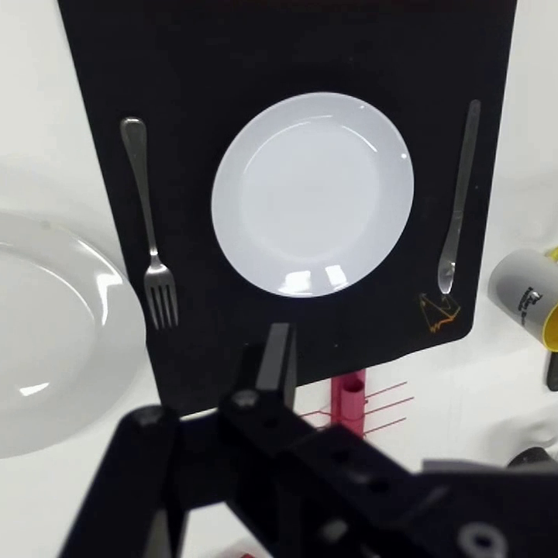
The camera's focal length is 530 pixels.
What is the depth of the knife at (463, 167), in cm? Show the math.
Actual size ≈ 21.1 cm
Opposite edges: (442, 293), (475, 99)
Apparent size = √((475 − 442)² + (293 − 99)²) = 197 px
Distance = focal length × actual size / apparent size = 530 × 21.1 / 197 = 56.8 cm
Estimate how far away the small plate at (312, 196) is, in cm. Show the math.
Actual size ≈ 19.1 cm
Opposite edges: (312, 93), (312, 296)
Apparent size = 296 − 93 = 203 px
Distance = focal length × actual size / apparent size = 530 × 19.1 / 203 = 49.9 cm
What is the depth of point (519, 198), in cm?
58.3
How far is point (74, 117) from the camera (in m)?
0.389
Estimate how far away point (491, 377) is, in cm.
71.8
